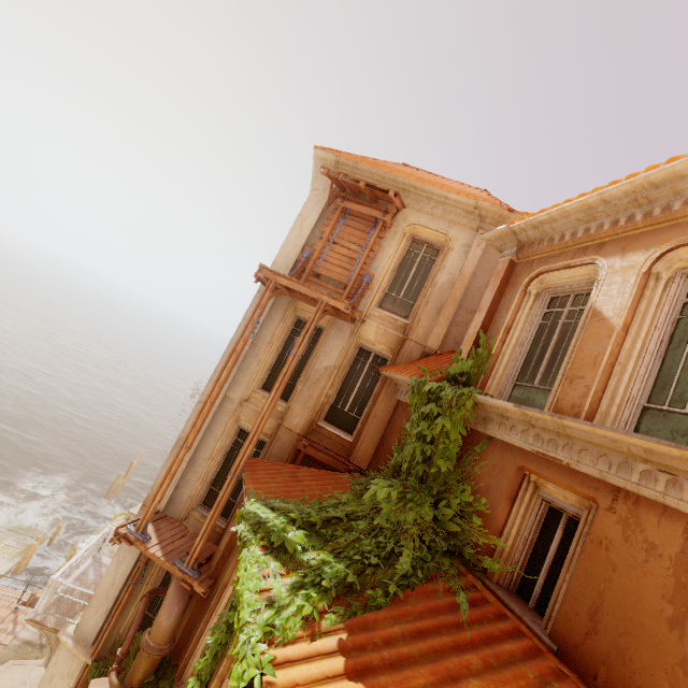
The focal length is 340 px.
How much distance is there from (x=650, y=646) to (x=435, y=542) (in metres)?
2.83

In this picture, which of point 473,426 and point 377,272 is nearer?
point 473,426

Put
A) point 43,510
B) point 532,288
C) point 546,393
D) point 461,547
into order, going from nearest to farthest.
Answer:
point 461,547
point 546,393
point 532,288
point 43,510

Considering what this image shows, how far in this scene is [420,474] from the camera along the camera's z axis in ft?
22.4

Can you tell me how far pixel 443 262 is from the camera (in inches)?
408

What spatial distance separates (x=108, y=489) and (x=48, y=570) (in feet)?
44.7

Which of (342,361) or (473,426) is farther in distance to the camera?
(342,361)

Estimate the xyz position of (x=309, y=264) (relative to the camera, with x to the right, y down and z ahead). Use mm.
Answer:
(-1081, -2444, 10641)

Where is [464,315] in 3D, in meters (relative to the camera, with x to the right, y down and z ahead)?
(3.48, -0.82, 9.89)

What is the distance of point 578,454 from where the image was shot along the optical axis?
4.61m

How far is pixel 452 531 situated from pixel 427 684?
2.58m

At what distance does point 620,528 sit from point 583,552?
1.76ft

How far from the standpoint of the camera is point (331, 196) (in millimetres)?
11359

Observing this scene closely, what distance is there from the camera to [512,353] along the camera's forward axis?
6938 millimetres

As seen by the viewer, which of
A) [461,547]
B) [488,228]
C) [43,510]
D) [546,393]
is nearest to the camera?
[461,547]

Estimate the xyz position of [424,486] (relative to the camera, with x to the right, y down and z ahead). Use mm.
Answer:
(1566, 2785, 6727)

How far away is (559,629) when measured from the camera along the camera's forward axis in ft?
13.2

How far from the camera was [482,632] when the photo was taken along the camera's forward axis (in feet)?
13.6

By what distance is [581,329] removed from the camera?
564 cm

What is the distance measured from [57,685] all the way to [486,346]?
14.3m

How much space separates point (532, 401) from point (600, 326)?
170 cm

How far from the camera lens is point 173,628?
7.65m

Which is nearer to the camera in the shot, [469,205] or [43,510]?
[469,205]
